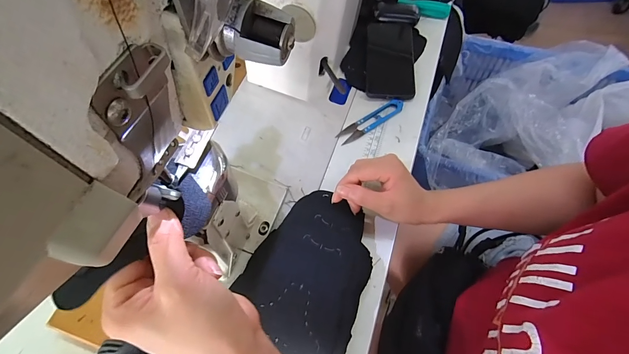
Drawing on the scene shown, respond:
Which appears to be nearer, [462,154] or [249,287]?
[249,287]

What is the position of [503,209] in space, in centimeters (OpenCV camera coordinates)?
(23.1, 4.0, 37.3)

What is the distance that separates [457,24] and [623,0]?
6.676 feet

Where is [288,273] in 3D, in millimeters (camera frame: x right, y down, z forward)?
(-28, 103, 327)

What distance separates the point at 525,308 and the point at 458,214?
139 millimetres

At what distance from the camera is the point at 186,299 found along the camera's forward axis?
17.9 centimetres

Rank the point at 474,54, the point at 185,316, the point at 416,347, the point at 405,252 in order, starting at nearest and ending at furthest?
the point at 185,316 < the point at 416,347 < the point at 405,252 < the point at 474,54

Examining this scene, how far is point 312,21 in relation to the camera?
0.358 metres

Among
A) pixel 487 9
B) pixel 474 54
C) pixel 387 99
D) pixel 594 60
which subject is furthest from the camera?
pixel 487 9

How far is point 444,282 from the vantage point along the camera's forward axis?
0.459 metres

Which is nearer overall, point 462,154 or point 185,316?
point 185,316

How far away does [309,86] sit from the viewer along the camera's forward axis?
45.4cm

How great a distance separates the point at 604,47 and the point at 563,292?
69.0cm

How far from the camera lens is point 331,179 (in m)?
0.435

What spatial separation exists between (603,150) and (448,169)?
0.894 ft

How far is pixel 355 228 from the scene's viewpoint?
35.9 cm

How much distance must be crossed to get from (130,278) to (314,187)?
0.268 metres

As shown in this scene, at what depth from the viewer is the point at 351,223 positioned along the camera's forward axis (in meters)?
0.363

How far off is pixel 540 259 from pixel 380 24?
46.6 cm

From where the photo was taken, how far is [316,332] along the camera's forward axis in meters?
0.308

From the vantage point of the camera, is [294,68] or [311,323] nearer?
[311,323]

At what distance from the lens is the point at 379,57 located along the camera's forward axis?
596 mm

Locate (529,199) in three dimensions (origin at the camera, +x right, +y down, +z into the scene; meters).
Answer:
(0.261, 0.027, 0.371)
